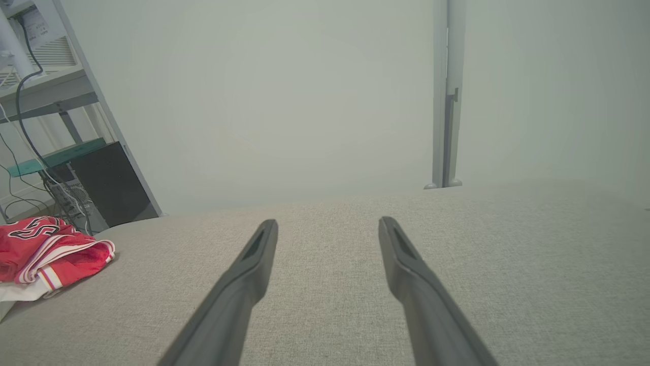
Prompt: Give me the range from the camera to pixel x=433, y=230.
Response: 34.2 cm

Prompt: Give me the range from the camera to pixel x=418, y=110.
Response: 68.8 cm

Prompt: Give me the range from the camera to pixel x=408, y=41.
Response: 62.2 cm

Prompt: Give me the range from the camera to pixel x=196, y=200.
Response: 87.1 cm

